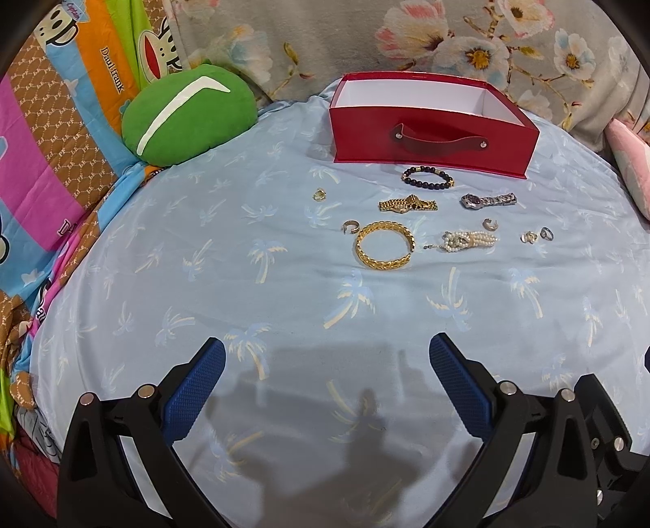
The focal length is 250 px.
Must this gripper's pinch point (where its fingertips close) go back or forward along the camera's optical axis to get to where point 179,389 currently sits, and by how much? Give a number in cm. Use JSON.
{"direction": "back", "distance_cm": 6.3}

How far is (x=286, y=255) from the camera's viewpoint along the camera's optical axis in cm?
24.7

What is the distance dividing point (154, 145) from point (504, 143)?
0.678 meters

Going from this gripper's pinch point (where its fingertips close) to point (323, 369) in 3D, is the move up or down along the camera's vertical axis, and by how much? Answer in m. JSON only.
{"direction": "down", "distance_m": 0.042}

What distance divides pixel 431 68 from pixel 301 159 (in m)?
0.452

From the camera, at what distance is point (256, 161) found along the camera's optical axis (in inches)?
15.85

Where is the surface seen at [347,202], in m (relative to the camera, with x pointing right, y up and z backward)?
(0.026, 0.072, -0.292)

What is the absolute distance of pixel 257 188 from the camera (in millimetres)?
341

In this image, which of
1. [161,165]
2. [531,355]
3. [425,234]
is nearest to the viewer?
[531,355]

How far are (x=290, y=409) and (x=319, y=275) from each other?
0.118m

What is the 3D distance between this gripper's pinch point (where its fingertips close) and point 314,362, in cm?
5.9

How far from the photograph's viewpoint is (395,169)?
331 millimetres

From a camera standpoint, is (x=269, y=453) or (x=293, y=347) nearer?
(x=269, y=453)

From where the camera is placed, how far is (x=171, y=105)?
41.9 cm

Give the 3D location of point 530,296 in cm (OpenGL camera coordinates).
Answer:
(19.4, -3.1, -17.6)

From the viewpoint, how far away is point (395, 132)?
1.007 ft

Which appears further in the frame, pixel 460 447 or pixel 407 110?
pixel 407 110

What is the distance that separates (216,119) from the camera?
48.2 centimetres

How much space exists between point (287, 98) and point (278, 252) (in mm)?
564

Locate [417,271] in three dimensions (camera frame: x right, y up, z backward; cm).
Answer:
(8.3, -0.7, -21.3)

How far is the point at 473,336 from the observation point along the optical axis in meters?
0.167

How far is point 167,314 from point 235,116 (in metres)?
0.510

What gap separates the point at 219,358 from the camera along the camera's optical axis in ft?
0.335

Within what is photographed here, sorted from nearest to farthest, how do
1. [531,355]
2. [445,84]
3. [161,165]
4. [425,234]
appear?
[531,355] → [425,234] → [445,84] → [161,165]

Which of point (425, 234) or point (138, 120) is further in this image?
point (138, 120)

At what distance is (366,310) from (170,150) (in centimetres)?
55.1

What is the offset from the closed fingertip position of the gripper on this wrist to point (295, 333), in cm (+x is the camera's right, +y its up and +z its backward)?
(-2.3, -2.0, -6.1)
